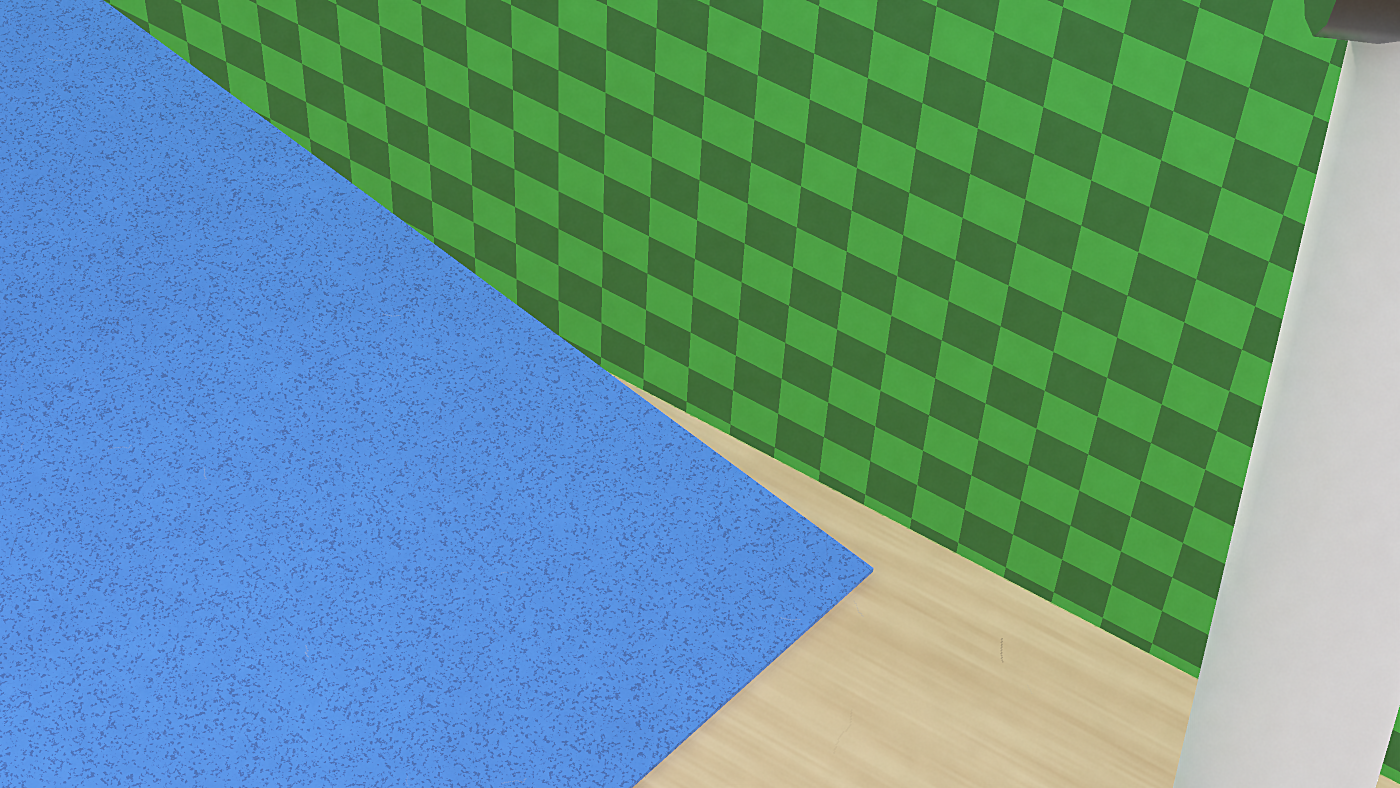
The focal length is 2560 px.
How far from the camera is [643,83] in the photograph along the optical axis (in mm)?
1510

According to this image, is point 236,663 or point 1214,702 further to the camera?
point 236,663

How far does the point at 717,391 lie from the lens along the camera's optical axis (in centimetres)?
166.9

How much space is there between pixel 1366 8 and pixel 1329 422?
11.7 centimetres

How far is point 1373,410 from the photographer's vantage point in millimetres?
639

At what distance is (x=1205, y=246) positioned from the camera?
1341 mm

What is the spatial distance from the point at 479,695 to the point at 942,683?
17.7 cm

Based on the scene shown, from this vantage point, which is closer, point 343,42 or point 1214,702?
point 1214,702

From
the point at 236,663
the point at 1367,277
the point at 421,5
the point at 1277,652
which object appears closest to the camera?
the point at 1367,277

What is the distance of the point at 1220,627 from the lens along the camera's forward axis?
2.317 feet

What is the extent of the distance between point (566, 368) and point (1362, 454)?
19.02 inches

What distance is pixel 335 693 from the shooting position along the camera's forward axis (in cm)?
96.4

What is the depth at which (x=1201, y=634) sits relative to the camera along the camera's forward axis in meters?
1.552

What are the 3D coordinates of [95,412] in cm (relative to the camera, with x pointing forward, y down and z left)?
(104.8, 0.8, 24.8)

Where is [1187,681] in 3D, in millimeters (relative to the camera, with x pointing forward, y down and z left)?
(986, 111, -188)

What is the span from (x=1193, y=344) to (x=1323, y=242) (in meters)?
0.770

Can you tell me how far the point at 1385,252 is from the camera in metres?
0.618

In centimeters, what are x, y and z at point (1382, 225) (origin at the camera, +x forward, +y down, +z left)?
(61.5, -4.1, -16.4)

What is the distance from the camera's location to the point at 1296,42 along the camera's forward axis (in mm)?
1221

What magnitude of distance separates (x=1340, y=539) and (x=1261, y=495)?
25mm

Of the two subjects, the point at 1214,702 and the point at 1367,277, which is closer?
the point at 1367,277

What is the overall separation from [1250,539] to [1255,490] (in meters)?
0.014

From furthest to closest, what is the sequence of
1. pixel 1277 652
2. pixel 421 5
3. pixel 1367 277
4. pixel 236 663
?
pixel 421 5
pixel 236 663
pixel 1277 652
pixel 1367 277
